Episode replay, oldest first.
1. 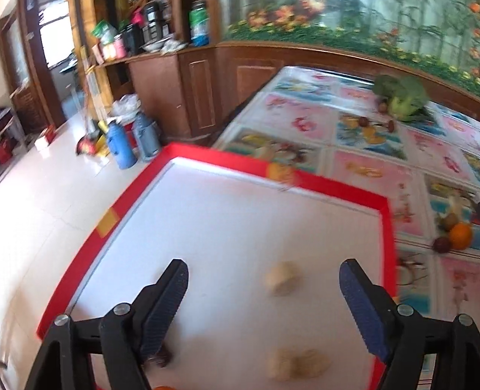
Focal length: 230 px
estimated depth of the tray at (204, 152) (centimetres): 26.7
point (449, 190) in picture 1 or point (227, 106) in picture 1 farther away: point (227, 106) in picture 1
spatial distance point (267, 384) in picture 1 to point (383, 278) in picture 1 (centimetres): 13.2
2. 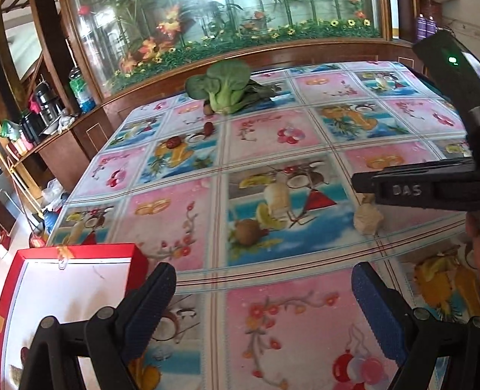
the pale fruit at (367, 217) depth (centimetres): 17.4
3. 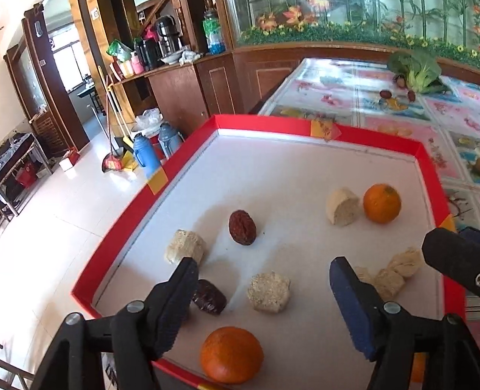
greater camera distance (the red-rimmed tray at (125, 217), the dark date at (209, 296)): red-rimmed tray
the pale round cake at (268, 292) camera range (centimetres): 13.5
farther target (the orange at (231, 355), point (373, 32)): point (373, 32)
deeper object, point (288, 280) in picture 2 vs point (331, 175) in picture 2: point (331, 175) in picture 2
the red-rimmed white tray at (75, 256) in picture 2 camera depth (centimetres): 22.1
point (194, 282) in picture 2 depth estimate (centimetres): 19.1
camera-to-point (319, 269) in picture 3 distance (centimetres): 14.6
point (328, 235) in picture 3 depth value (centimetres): 16.5
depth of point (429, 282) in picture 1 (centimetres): 16.2
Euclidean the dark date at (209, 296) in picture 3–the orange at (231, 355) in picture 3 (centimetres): 4.2
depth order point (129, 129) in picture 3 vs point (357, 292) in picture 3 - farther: point (129, 129) in picture 3
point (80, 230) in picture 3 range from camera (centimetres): 145.2
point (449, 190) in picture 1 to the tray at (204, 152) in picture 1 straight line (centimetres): 35.4
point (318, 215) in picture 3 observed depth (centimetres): 18.0
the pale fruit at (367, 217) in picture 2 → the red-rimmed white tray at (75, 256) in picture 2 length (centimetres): 31.1
